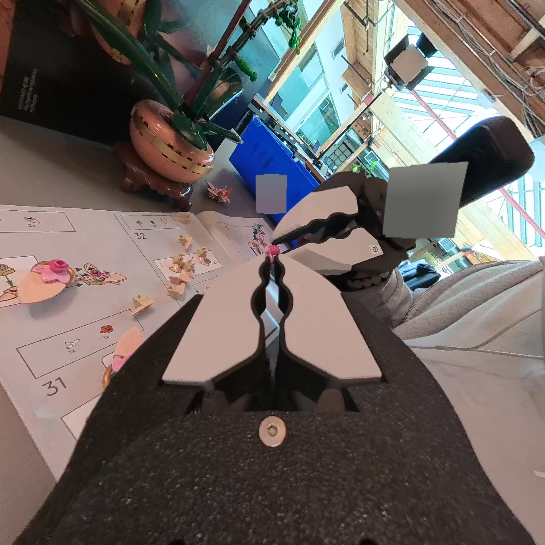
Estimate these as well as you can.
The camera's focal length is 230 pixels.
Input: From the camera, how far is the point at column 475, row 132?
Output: That's 5.8 inches.
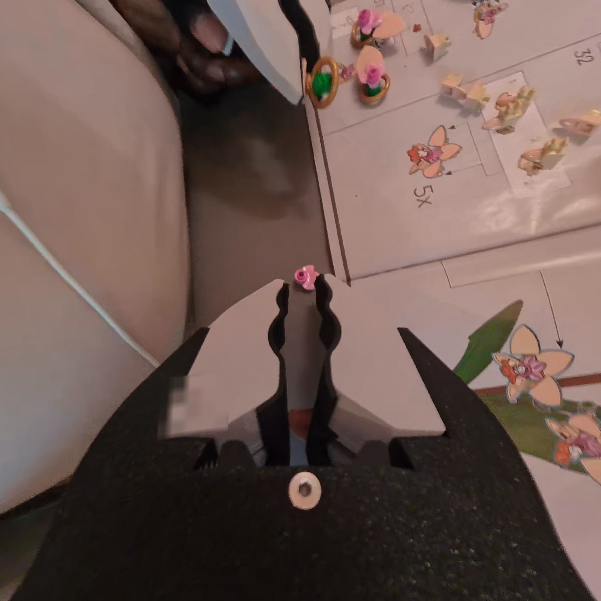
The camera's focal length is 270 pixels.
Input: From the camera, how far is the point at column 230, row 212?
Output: That's 7.6 inches.
